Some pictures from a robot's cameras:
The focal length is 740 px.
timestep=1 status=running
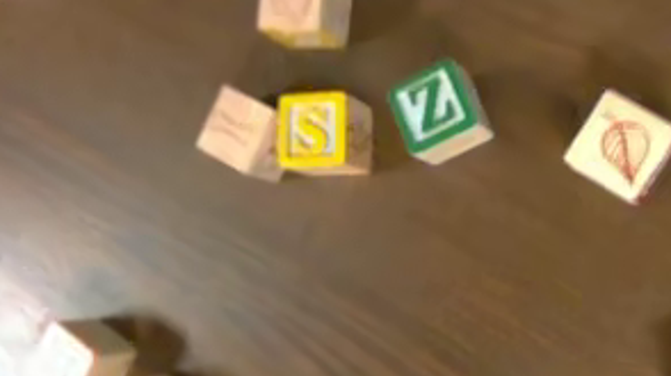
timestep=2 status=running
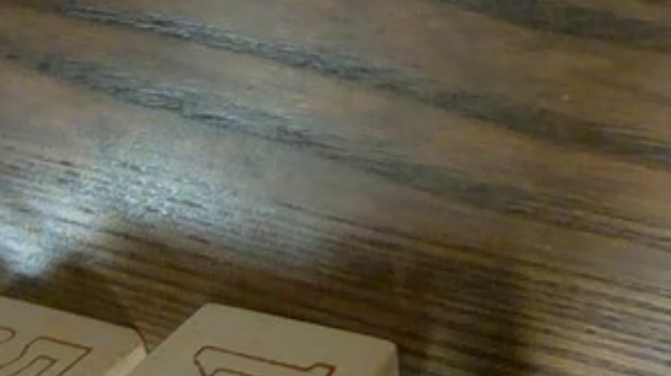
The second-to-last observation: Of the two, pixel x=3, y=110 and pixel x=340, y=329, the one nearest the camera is pixel x=340, y=329.
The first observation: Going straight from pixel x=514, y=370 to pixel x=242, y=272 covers 13.7 cm.
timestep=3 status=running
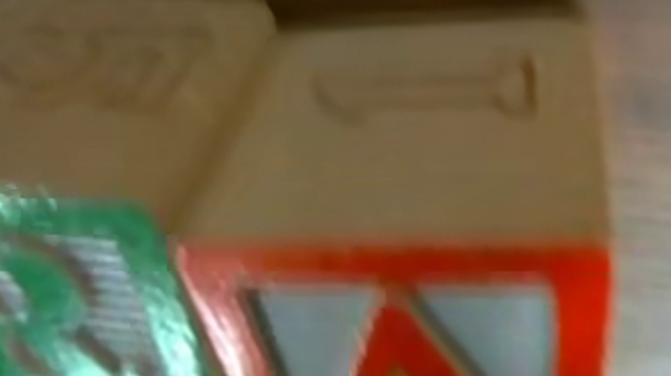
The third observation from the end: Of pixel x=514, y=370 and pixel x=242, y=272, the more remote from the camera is pixel x=242, y=272.
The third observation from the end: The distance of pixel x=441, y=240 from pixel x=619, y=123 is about 9.3 cm.
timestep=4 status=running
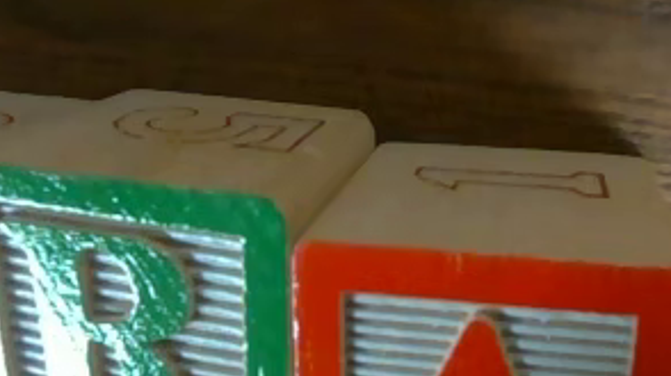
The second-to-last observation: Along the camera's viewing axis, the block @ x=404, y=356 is 5.4 cm out.
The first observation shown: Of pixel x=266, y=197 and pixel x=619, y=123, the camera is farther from pixel x=266, y=197.
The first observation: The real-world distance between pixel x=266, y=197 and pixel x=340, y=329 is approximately 7.3 cm.
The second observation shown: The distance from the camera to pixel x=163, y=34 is 9.5 cm.
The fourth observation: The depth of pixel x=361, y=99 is 8.3 cm.
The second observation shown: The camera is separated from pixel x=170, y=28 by 9.5 cm.
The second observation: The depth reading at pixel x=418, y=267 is 9.2 cm.
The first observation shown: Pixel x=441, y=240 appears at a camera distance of 32.3 cm.
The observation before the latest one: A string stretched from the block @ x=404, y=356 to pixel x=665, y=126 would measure 3.8 cm.
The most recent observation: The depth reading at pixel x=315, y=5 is 8.2 cm.
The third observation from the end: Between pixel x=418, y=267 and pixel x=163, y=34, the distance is 4.3 cm.
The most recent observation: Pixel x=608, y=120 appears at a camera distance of 7.7 cm.
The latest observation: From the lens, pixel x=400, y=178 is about 6.9 cm away.
